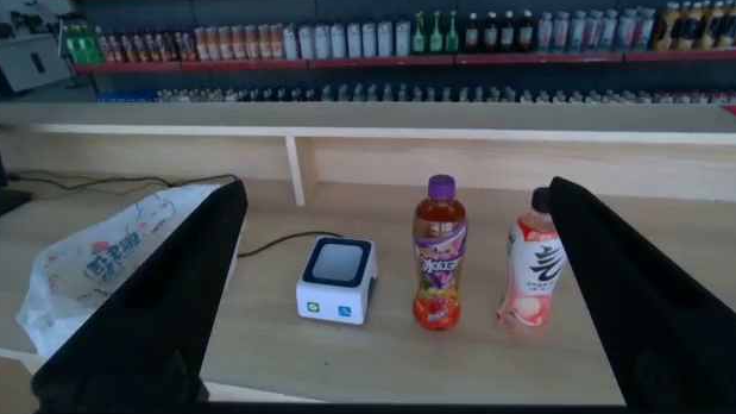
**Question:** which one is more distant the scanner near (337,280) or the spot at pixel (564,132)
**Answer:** spot at pixel (564,132)

